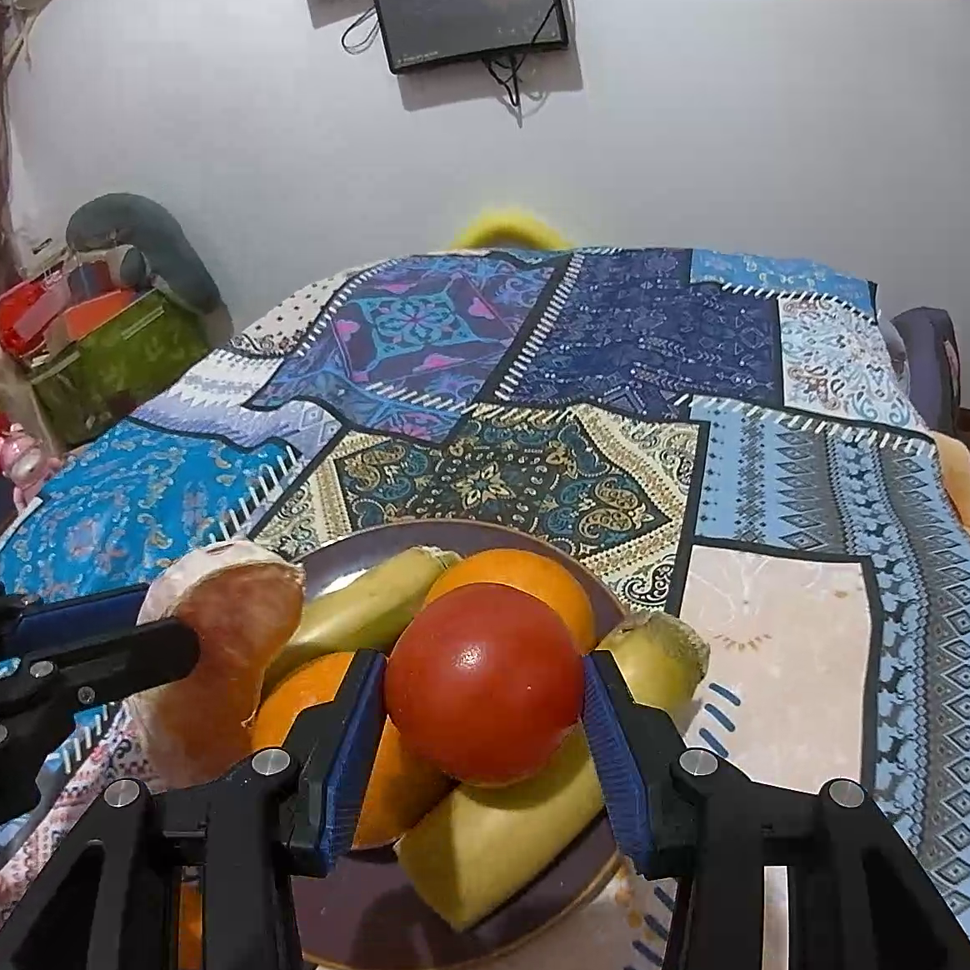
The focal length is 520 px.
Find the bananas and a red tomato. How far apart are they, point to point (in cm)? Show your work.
Bananas: at (512, 830), depth: about 12.6 cm
Red tomato: at (487, 680), depth: about 10.5 cm
Gap in the image plane: about 5.1 cm
Depth gap = 12.6 - 10.5 = 2.1 cm
Straight-line distance = sqrt(gap in the image plane^2 + depth gap^2) = sqrt(5.1^2 + 2.1^2) = 5.5 cm
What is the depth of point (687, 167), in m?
0.86
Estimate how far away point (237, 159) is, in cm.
99.9
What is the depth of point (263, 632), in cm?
14.6
